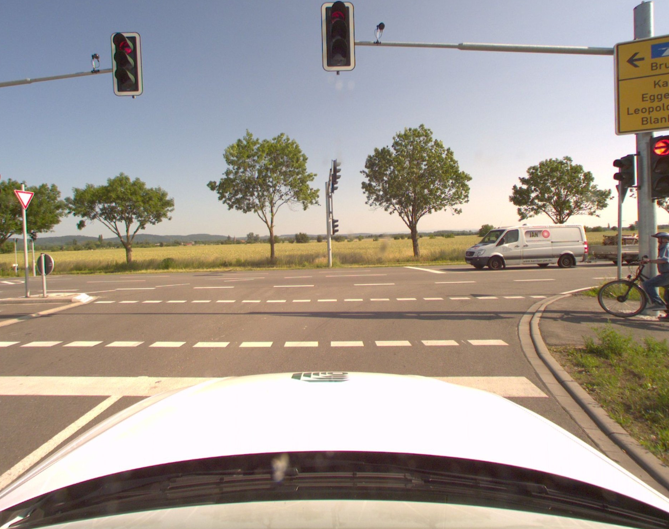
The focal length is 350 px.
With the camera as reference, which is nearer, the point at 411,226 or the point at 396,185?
the point at 396,185

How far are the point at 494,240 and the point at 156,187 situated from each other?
32089 millimetres

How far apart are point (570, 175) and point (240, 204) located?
32.5 meters

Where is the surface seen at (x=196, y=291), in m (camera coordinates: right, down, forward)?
(-4.73, 0.88, 11.63)

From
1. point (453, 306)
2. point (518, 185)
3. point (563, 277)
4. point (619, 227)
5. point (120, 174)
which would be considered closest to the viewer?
point (453, 306)

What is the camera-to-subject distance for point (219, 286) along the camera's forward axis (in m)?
13.2

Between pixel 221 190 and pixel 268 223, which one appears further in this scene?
pixel 268 223

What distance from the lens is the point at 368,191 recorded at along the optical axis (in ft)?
112

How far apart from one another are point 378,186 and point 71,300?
107 ft

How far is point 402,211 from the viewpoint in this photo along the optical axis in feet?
112

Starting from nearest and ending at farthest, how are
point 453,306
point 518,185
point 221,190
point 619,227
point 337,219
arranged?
point 453,306 → point 619,227 → point 337,219 → point 221,190 → point 518,185

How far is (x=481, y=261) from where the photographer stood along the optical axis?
60.0 ft

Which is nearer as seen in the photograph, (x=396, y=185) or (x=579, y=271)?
(x=579, y=271)

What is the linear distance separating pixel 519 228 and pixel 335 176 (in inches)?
390

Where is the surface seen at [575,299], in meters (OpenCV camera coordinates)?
(5.83, 0.81, 8.82)

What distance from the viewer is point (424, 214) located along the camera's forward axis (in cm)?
3517

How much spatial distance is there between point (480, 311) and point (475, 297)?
1.96 meters

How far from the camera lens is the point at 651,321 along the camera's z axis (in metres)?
6.76

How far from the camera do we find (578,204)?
111 ft

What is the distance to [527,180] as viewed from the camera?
3535 cm

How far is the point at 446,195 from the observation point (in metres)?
34.0

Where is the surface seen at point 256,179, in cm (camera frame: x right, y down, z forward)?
(-734, -778, 3127)

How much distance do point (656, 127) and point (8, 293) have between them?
19.5 m
